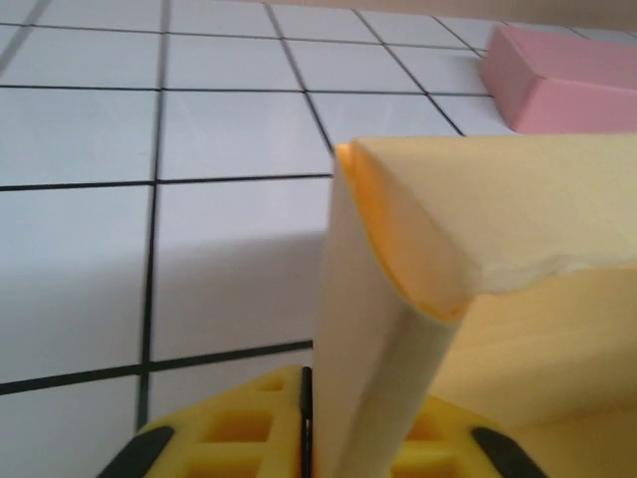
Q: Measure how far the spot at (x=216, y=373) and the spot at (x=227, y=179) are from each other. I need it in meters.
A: Measured in 3D, the distance from the spot at (x=216, y=373) to the spot at (x=227, y=179) is 0.107m.
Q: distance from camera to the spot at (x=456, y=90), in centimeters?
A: From where the picture was taken, the spot at (x=456, y=90) is about 32.6cm away.
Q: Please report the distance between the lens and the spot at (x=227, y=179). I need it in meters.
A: Along the camera's viewing axis, the spot at (x=227, y=179) is 0.207m out.
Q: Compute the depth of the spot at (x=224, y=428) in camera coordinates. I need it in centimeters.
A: The camera is separated from the spot at (x=224, y=428) by 6.9cm.
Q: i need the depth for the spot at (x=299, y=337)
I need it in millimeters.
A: Seen from the camera, the spot at (x=299, y=337) lies at a depth of 149mm.
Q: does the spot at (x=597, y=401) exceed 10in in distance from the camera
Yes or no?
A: no
